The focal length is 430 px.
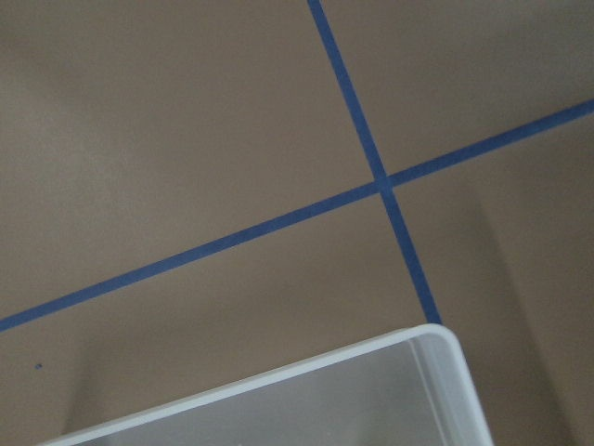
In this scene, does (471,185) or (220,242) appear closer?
(471,185)

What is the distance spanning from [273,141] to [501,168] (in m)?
0.179

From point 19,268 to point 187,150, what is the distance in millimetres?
181

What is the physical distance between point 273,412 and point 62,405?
0.582 ft

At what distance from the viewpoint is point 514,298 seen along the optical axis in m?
0.313

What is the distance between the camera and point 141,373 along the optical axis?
0.347 metres

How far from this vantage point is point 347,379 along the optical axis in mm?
320

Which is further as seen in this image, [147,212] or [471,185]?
[147,212]

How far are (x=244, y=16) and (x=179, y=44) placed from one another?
0.063 m

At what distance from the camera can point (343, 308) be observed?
0.330 metres

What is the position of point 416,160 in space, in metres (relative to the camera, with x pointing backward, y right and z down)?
(-0.338, 0.093, -0.051)

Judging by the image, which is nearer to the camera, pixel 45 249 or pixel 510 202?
pixel 510 202

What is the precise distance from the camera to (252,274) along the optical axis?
34.5cm

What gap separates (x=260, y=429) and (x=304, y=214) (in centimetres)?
16.8

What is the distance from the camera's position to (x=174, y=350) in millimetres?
346

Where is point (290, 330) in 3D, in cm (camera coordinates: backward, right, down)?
(-33.4, -0.6, 8.1)

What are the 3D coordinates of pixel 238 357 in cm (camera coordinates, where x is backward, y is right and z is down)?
(-33.7, -4.6, 10.3)

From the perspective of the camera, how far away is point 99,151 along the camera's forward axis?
0.381 meters

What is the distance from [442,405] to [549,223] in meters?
0.153

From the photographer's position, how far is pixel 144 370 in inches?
13.67

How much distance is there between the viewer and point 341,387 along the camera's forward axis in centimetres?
32.0
